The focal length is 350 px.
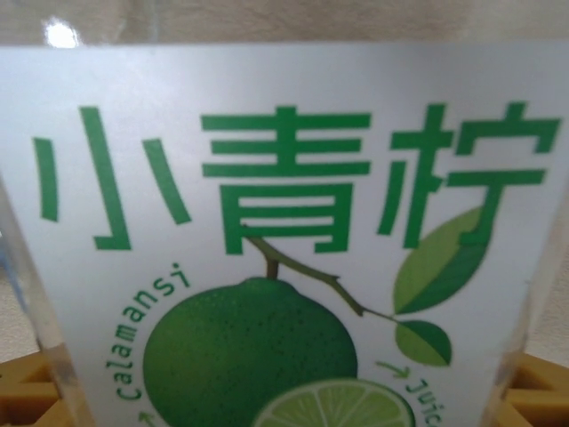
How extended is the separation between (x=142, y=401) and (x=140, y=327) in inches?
0.49

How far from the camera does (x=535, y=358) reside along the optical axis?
0.070 metres

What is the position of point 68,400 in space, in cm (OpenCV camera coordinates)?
(-3.4, 3.0, 5.5)

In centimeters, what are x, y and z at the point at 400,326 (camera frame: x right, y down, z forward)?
(1.7, 1.6, 4.9)

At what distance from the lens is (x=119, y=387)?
51mm

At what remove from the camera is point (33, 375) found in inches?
2.53

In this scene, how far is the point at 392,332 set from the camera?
4.9cm

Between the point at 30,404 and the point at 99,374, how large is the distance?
0.067 ft

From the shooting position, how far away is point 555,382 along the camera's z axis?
62 mm

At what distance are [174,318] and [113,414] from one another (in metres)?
0.021

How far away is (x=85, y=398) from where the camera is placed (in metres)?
0.052

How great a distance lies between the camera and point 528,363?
0.224ft

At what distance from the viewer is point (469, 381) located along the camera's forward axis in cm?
5.1
